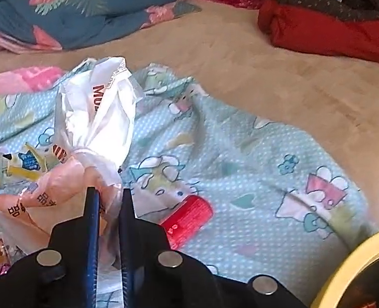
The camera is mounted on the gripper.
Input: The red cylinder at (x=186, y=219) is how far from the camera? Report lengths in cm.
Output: 29.0 cm.
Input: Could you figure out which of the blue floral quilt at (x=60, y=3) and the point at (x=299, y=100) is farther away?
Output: The blue floral quilt at (x=60, y=3).
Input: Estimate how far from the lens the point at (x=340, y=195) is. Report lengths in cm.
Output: 32.7 cm.
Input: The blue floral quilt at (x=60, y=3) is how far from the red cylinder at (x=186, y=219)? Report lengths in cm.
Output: 84.4 cm.
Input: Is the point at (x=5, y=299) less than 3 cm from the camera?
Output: Nope.
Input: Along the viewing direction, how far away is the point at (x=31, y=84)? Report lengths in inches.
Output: 22.5 in.
